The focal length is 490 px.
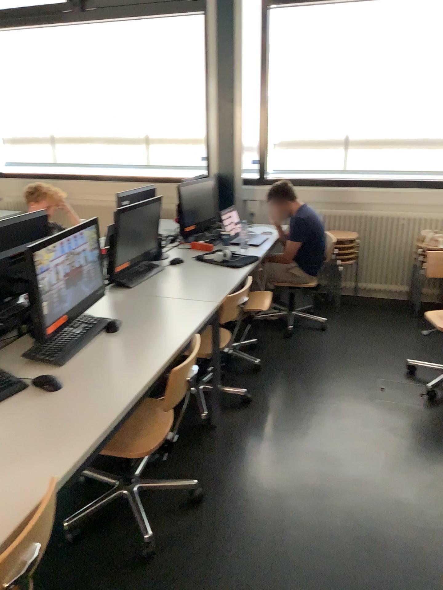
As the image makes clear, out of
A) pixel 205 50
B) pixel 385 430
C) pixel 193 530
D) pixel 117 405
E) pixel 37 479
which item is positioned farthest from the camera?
pixel 205 50

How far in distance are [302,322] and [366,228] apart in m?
1.16

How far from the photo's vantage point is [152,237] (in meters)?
2.94

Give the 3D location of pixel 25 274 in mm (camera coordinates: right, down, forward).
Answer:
(-728, -53, 1833)

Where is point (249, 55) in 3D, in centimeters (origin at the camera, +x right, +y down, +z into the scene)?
(25, -207, 436)

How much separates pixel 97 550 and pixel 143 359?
77 cm

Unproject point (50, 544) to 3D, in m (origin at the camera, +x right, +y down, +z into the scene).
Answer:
(-0.67, 1.01, 1.93)

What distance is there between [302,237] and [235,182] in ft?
3.69

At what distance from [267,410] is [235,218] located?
1.67 meters

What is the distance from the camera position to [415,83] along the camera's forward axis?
430cm

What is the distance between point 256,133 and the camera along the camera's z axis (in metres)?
4.63

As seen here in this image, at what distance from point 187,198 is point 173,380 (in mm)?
1527

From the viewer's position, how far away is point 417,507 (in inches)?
84.6

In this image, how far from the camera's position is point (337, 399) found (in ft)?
9.89

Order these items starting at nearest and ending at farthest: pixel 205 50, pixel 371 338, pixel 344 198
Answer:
pixel 371 338 → pixel 205 50 → pixel 344 198

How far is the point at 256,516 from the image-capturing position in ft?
6.86

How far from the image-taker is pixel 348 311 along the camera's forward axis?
449 centimetres

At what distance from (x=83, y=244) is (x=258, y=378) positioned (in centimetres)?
160

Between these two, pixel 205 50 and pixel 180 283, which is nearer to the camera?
pixel 180 283

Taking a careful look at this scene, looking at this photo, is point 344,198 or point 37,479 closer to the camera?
point 37,479

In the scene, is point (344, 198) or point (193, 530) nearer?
point (193, 530)

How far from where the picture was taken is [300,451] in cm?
252

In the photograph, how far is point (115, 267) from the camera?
2.85 meters
